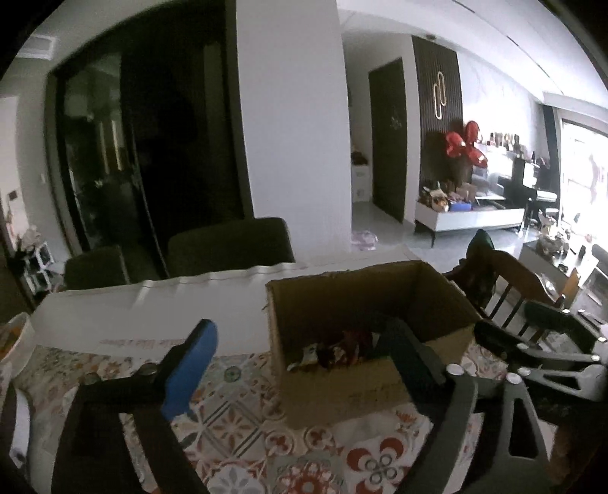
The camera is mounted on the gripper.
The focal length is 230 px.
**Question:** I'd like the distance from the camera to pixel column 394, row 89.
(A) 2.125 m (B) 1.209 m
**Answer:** A

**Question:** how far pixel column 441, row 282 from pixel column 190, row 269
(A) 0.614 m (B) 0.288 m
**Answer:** A

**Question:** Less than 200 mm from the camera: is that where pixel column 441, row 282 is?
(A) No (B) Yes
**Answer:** A

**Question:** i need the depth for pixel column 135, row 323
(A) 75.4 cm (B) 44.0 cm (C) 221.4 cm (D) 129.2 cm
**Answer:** B

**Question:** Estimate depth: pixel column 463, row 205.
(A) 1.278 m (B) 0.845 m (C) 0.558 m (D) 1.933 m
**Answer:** D

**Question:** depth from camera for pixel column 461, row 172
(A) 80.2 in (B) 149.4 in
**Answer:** A

